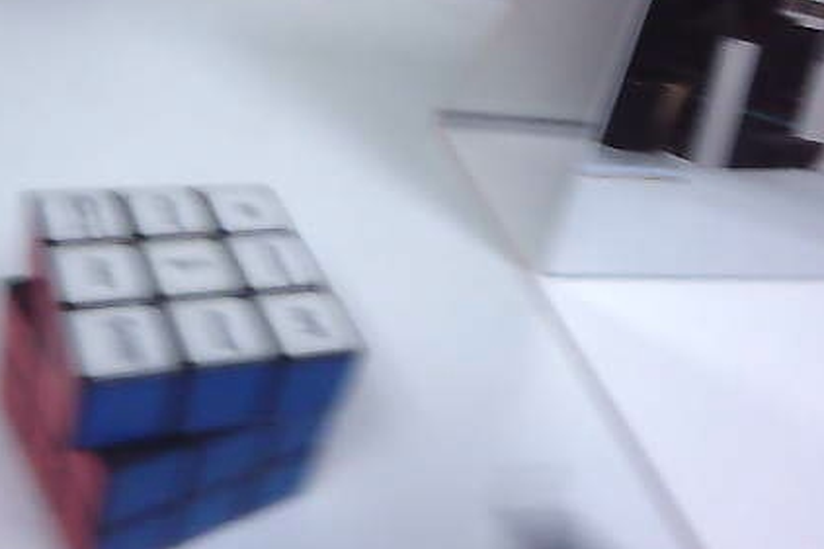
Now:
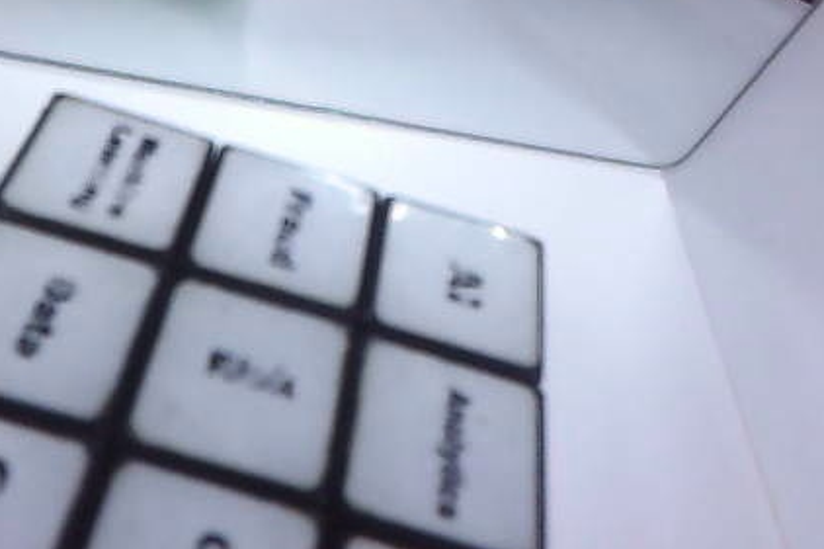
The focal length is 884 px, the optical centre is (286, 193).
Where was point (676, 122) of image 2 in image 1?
out of view
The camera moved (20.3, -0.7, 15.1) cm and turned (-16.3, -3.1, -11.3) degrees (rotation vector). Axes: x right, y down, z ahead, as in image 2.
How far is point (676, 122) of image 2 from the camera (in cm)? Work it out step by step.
In image 1: out of view, so can't triangulate
Depth by eye: about 23.5 cm
